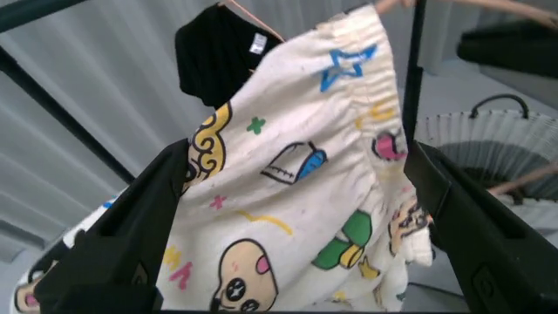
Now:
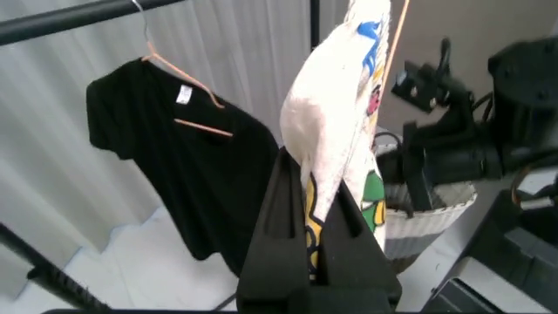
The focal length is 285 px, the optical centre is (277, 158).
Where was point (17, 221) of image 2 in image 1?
[138, 149]
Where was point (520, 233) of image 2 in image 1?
out of view
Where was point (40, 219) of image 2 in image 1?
[154, 150]
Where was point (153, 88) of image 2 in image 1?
[228, 36]
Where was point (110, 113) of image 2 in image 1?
[194, 61]
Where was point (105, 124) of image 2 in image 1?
[190, 71]
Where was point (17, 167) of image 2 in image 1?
[136, 105]
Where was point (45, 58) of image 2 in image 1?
[151, 5]
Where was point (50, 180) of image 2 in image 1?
[159, 117]
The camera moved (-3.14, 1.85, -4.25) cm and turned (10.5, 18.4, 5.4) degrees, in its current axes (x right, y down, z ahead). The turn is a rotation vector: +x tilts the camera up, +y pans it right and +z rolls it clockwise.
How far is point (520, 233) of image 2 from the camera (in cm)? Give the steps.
Same point in image 1: out of view, so can't triangulate
Depth ≈ 50.2 cm
